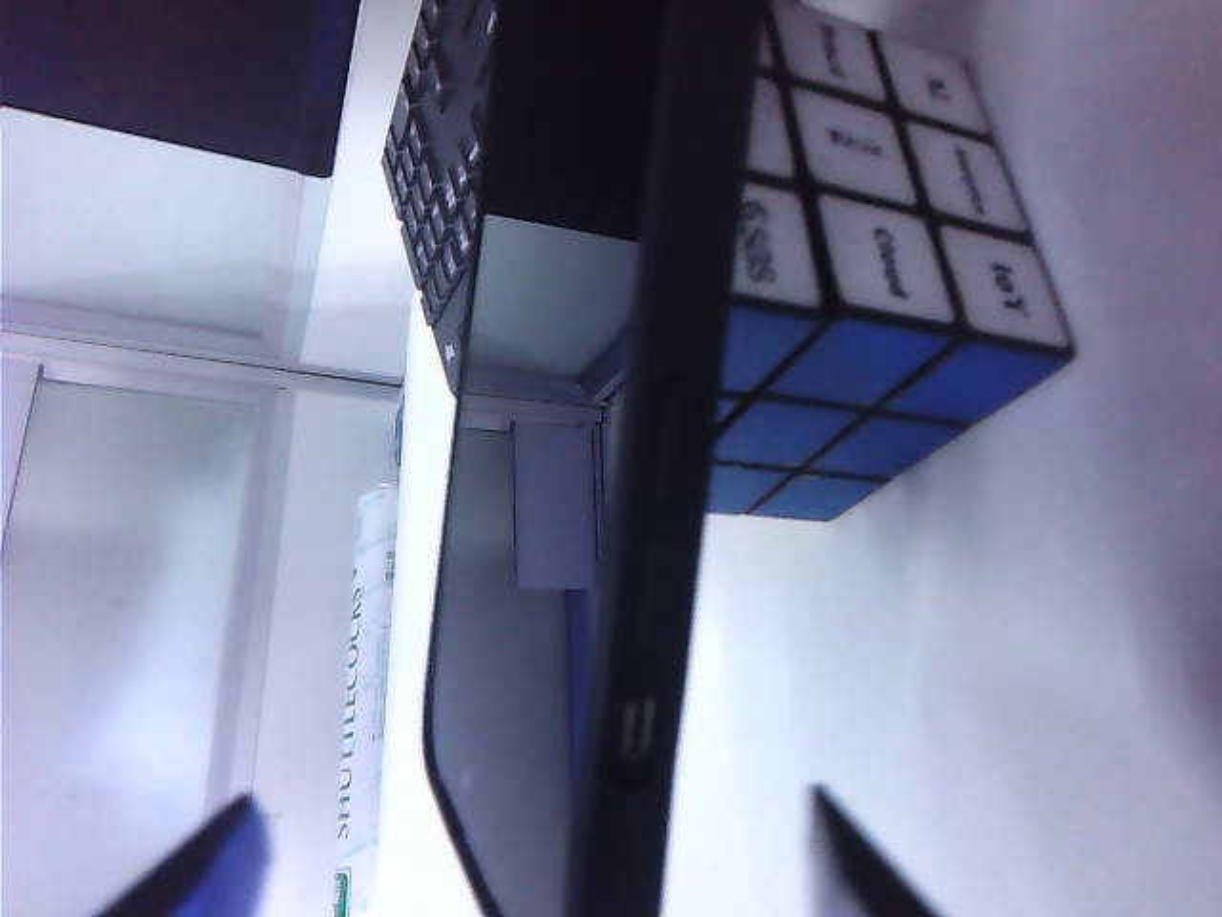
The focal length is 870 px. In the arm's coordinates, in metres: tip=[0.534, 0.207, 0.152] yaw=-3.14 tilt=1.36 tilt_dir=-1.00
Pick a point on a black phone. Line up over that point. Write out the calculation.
Black phone: pixel (646, 478)
Spot straight below the gripper: (1026, 814)
Offset right in the image ~ 0.035 m (as if seen from straight overhead; perspective puts the point's pixel left of the landing spot)
Offset up in the image ~ 0.023 m
Image right, in the arm's axes = (cos(yaw), sin(yaw)) = (cos(-3.14), sin(-3.14)) = (-1.000, -0.002)
Image up, in the arm's axes = (-sin(yaw), cos(yaw)) = (0.002, -1.000)
Move = offset right * image right + offset up * image up = 0.035 * (-1.000, -0.002) + 0.023 * (0.002, -1.000) = (-0.035, -0.023) m
New position = tip + move = (0.534, 0.207) + (-0.035, -0.023) = (0.499, 0.184) m
Distance to move = sqrt((-0.035)**2 + (-0.023)**2) = 0.042 m
Lined up before the move (within 0.02 m)? 0.042 >= 0.02, so no
